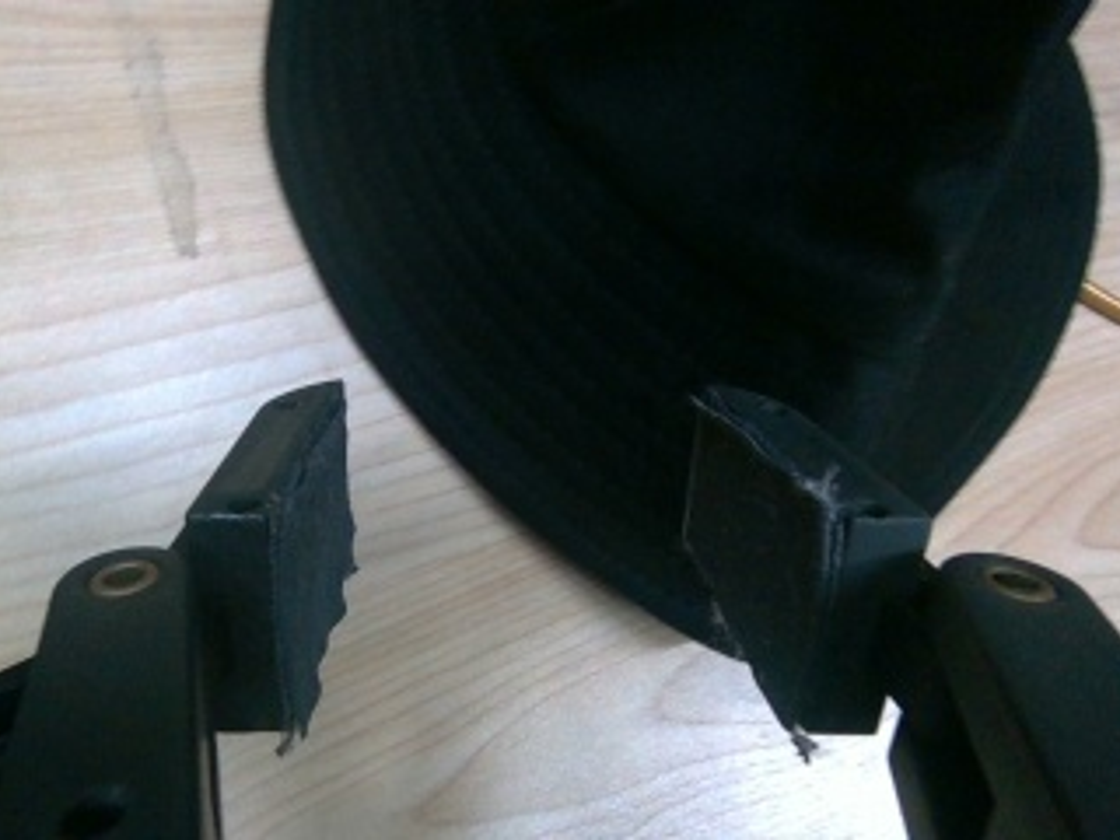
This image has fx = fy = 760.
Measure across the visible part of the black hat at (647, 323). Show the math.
Physical size ≈ 20.1 cm
Endpoints: (348, 323), (1062, 323)
Size in the image = 1062 - 348 = 714 px
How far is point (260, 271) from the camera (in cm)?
19.7
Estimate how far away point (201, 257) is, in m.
0.196
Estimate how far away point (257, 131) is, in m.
0.210
